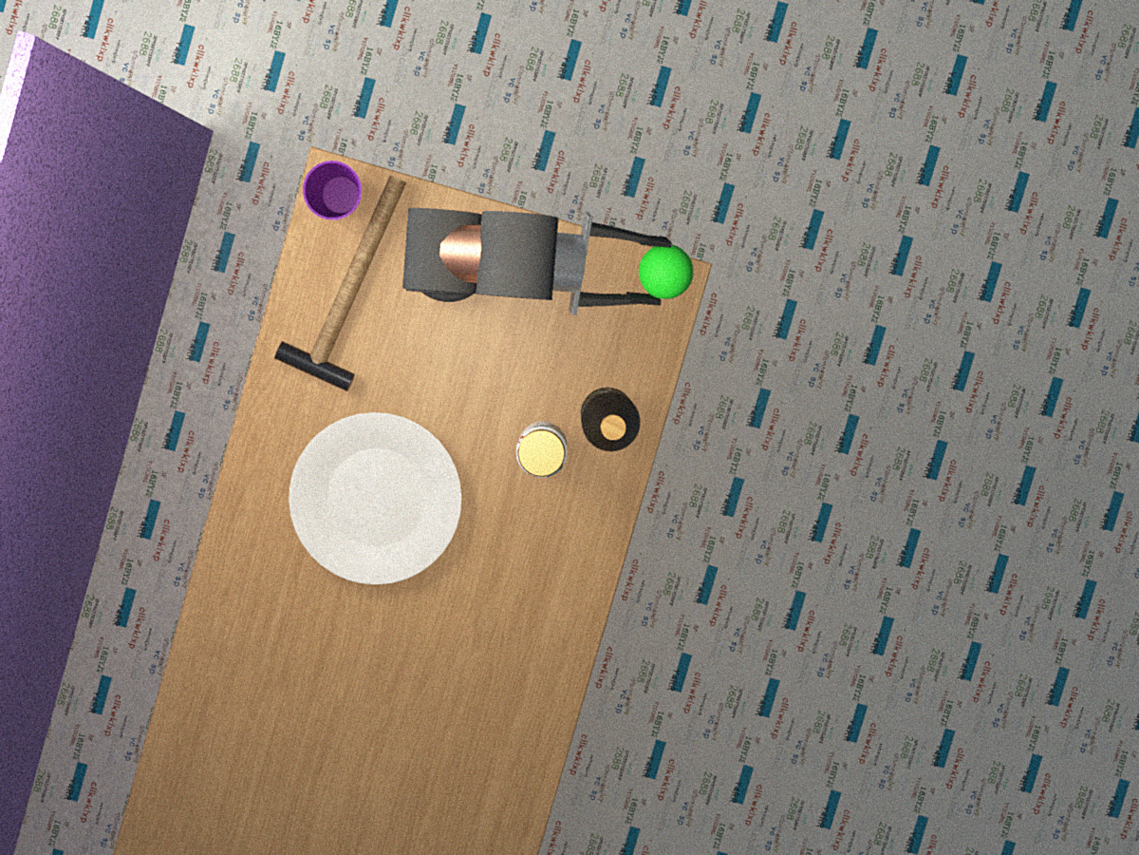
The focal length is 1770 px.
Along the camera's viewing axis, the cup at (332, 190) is 245 cm out.
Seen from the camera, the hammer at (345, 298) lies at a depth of 244 cm.
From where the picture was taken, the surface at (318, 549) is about 247 cm away.
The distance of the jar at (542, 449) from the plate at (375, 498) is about 28 cm.
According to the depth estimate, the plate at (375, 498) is 248 cm from the camera.
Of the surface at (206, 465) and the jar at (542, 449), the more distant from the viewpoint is the surface at (206, 465).
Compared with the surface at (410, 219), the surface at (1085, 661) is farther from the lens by 106 cm.
